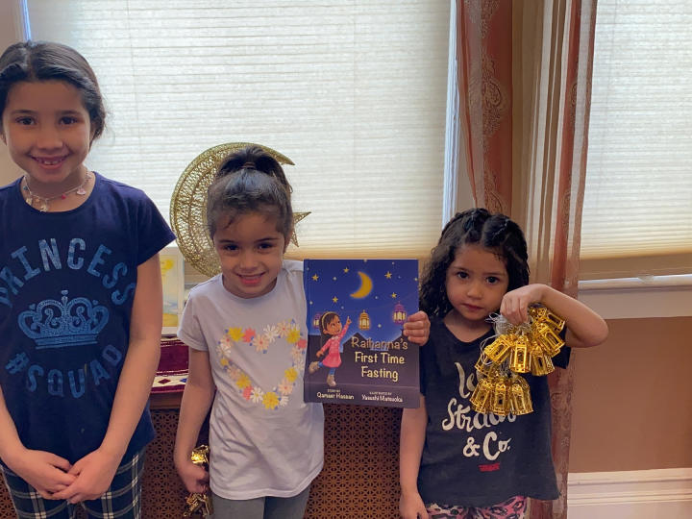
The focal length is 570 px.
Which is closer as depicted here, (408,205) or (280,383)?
(280,383)

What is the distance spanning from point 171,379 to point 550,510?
3.46ft

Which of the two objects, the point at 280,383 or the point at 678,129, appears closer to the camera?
the point at 280,383

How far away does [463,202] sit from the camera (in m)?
1.55

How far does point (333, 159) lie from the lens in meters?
1.53

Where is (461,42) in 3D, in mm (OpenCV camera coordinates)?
(265, -499, 1339)

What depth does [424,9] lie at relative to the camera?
147cm

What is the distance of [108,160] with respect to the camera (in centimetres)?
147

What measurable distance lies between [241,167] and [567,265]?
0.86 meters

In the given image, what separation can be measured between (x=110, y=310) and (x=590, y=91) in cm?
114

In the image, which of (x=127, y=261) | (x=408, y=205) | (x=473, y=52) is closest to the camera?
(x=127, y=261)

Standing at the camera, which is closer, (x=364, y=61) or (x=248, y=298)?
(x=248, y=298)

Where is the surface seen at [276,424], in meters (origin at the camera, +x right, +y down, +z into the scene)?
(-0.12, 0.29, 1.01)

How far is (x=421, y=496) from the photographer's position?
1.11 meters

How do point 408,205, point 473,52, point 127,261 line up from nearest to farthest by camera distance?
point 127,261 < point 473,52 < point 408,205

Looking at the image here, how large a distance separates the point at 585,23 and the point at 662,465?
4.24ft

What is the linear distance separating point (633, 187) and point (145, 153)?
1303 millimetres

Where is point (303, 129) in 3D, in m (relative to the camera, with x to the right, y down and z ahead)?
(-0.11, -0.34, 1.50)

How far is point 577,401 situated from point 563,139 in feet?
2.54

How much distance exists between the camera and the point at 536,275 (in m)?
1.46

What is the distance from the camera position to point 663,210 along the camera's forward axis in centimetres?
162

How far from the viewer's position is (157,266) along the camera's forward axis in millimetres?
961

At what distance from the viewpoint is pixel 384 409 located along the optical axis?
1.27 m
